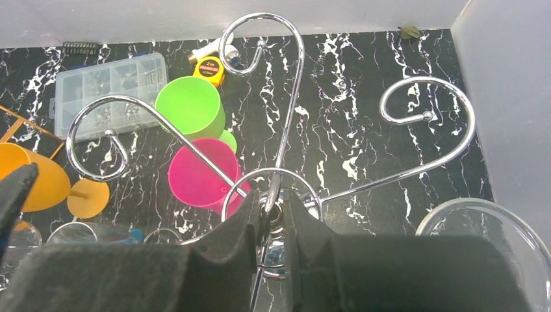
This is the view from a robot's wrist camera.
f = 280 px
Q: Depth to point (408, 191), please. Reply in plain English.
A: About 19.0 inches.
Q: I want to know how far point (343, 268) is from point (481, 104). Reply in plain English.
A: roughly 23.4 inches
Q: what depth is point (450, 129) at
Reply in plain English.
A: Close to 20.2 inches.
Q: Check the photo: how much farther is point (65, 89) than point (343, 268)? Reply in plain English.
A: Looks like 18.8 inches.
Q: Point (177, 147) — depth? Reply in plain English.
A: Close to 20.5 inches.
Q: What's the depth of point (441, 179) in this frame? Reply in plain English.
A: Depth: 19.1 inches.
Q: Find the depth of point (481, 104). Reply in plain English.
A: Close to 19.6 inches.
